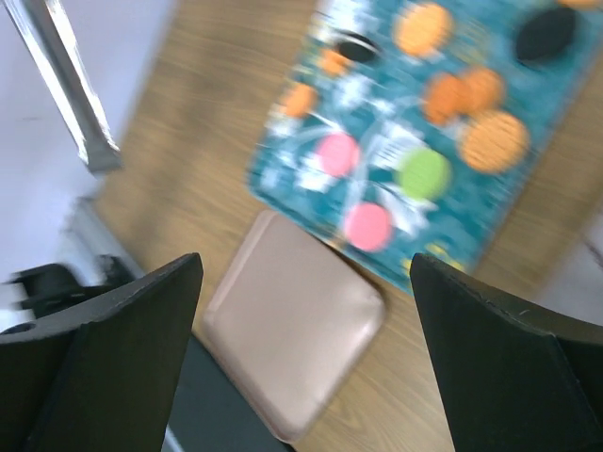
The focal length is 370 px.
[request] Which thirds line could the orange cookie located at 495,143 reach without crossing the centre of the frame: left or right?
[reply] right
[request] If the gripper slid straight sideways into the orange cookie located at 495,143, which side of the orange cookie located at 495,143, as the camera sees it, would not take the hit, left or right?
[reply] right
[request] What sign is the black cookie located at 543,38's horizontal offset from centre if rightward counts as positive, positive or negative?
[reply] positive
